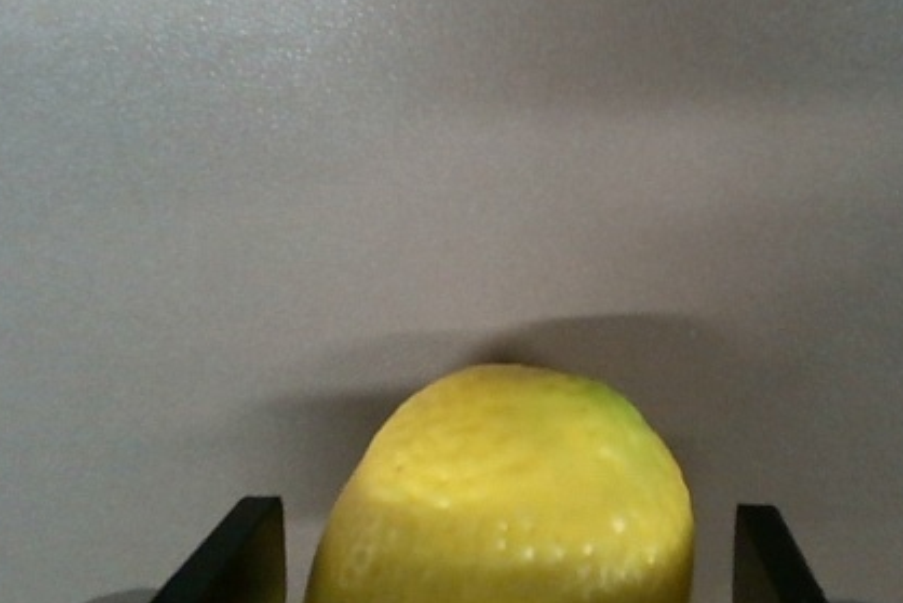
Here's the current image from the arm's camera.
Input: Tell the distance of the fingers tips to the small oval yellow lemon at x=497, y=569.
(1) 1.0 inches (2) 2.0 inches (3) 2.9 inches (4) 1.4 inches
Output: (2) 2.0 inches
